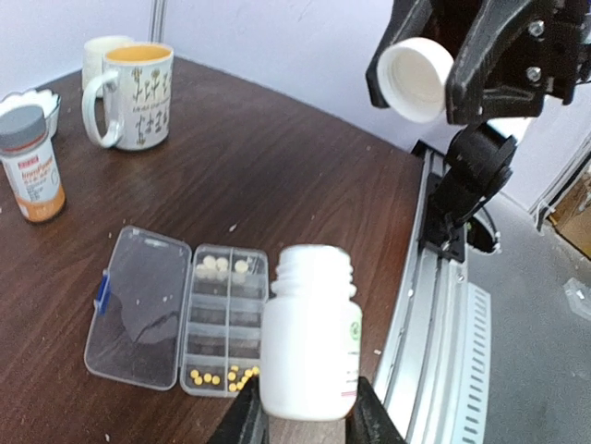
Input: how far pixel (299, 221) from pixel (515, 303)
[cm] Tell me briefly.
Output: roughly 31.5 cm
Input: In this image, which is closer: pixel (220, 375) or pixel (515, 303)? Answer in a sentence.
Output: Pixel (220, 375) is closest.
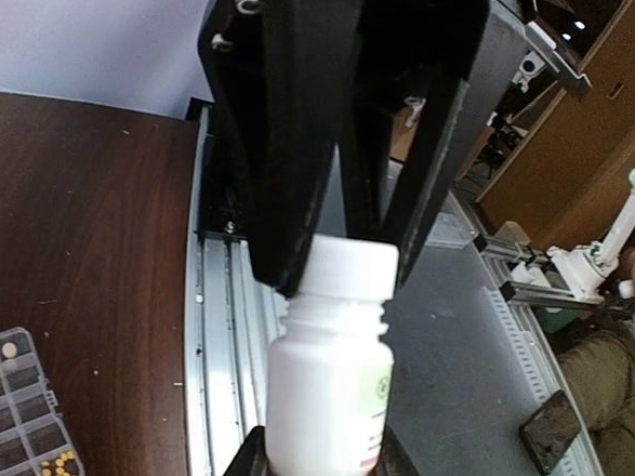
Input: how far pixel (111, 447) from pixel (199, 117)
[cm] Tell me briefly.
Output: roughly 51.5 cm
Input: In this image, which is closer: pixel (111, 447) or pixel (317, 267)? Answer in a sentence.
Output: Pixel (317, 267) is closest.
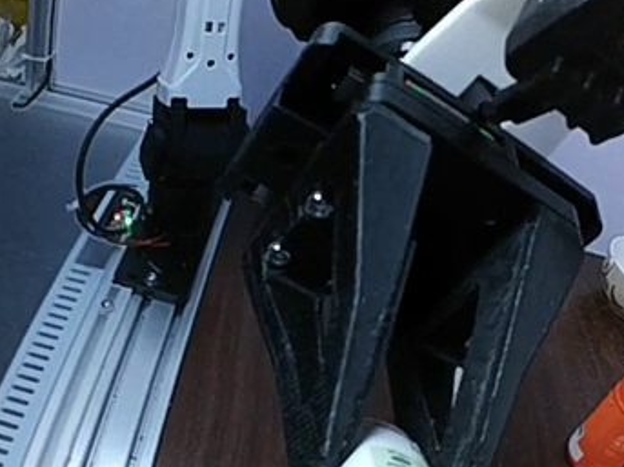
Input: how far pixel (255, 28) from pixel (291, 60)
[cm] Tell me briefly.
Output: roughly 5.9 cm
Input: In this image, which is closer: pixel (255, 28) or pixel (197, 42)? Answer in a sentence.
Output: Pixel (197, 42) is closest.
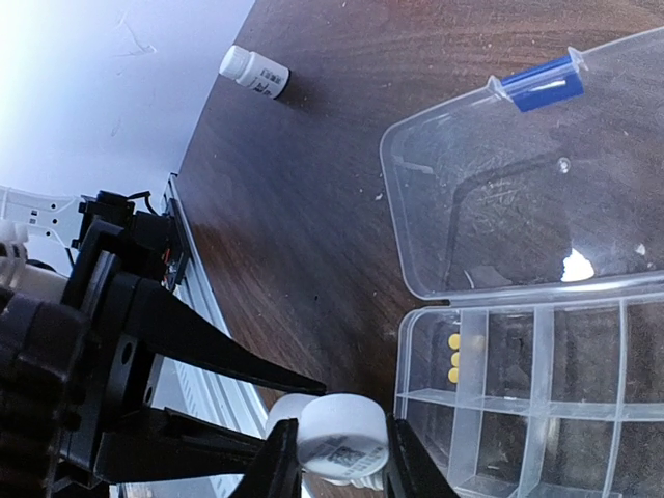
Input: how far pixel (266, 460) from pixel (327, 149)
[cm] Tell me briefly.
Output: roughly 18.6 cm
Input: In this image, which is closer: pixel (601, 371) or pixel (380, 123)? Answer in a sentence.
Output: Pixel (601, 371) is closest.
